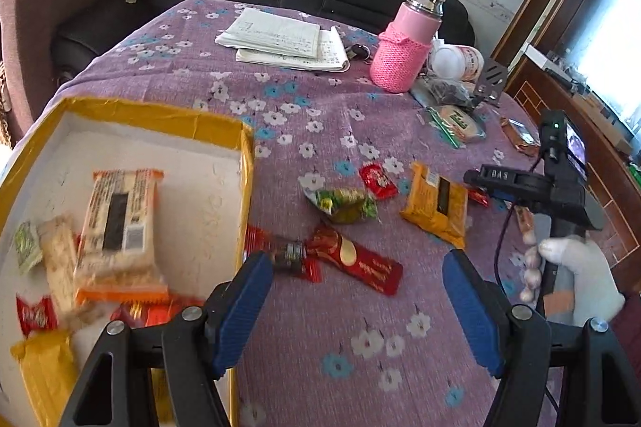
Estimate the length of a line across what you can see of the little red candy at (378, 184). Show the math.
Real size ≈ 4.4 cm
Opposite edges: (364, 164), (389, 198)
Size in the image = √((389 - 364)² + (198 - 164)²) = 42 px
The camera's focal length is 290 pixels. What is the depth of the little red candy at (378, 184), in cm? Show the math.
Distance = focal length × real size / size in the image = 290 × 4.4 / 42 = 30.4 cm
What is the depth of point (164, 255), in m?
0.175
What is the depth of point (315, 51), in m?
0.444
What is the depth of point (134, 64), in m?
0.281
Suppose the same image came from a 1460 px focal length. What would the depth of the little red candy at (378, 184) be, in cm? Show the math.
Distance = focal length × real size / size in the image = 1460 × 4.4 / 42 = 153.0 cm
